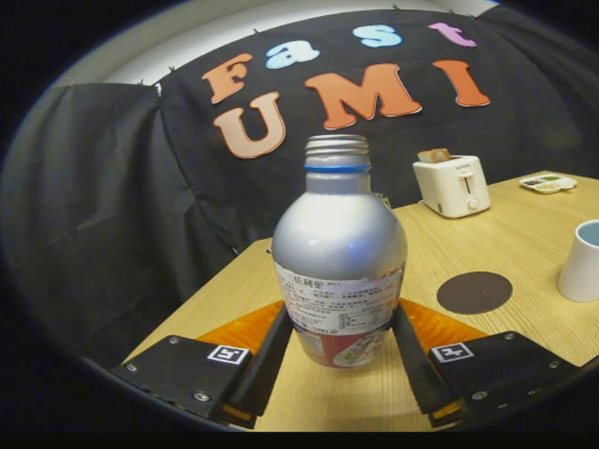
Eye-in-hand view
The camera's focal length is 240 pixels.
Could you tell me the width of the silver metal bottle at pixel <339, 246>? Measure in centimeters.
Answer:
6.1 centimeters
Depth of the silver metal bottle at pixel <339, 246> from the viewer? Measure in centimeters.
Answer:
9.1 centimeters
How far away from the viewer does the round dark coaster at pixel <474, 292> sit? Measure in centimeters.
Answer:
23.4 centimeters
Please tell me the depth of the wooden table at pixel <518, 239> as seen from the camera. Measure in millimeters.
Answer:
295 millimeters
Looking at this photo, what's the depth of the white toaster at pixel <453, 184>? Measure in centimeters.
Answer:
44.6 centimeters
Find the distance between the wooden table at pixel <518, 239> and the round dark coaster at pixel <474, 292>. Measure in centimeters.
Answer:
15.5 centimeters
